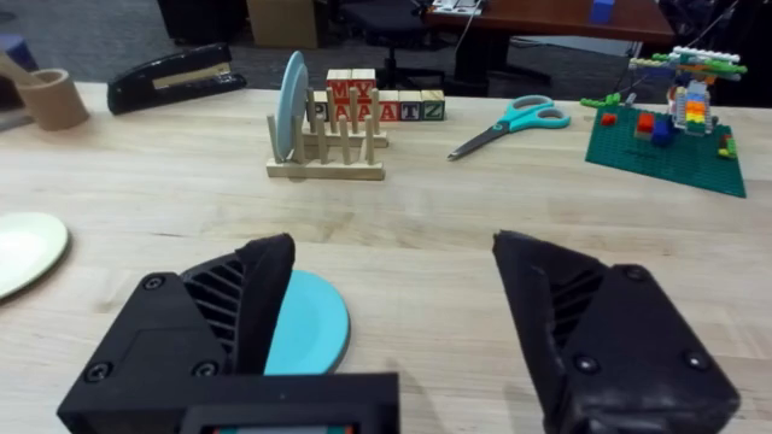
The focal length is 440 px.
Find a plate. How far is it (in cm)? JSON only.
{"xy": [296, 72], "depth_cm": 43.6}
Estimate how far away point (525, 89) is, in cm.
238.3
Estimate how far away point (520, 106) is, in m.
0.61
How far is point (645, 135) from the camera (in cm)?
53.5
